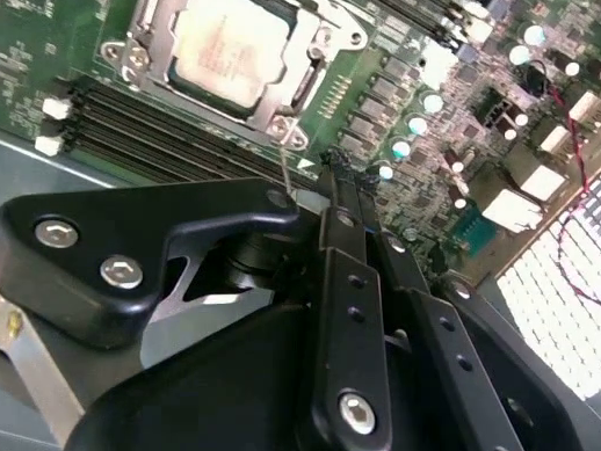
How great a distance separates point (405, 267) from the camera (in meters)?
0.114

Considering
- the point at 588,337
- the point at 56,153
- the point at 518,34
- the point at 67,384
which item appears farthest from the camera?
the point at 56,153

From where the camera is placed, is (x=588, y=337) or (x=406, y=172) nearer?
(x=588, y=337)

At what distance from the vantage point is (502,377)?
97mm

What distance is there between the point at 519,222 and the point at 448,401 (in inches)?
6.65

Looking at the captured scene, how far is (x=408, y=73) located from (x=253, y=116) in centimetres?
7.4

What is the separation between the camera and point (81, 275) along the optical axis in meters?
0.068

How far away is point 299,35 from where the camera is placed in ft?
0.634

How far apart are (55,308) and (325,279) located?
0.152 feet

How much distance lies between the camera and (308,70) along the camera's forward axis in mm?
204

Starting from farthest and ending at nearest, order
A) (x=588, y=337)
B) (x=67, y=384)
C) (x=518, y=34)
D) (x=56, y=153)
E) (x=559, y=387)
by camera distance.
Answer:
1. (x=56, y=153)
2. (x=518, y=34)
3. (x=588, y=337)
4. (x=559, y=387)
5. (x=67, y=384)

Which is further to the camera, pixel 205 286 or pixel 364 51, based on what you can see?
pixel 364 51

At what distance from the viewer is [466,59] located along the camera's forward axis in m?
0.188

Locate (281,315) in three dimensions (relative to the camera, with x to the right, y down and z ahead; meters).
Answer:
(-0.003, 0.017, 0.085)

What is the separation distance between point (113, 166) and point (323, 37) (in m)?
0.124

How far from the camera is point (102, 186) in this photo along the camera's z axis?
23.6 cm

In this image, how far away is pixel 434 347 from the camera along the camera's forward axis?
0.274ft

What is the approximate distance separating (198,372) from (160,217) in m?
0.034

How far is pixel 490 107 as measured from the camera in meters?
0.209

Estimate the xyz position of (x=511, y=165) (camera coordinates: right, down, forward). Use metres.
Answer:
(0.103, -0.030, 0.223)

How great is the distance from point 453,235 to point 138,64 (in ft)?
0.604

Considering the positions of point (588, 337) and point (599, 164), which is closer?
point (588, 337)

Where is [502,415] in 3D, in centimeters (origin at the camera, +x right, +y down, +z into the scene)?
(3.3, 3.1, 7.4)
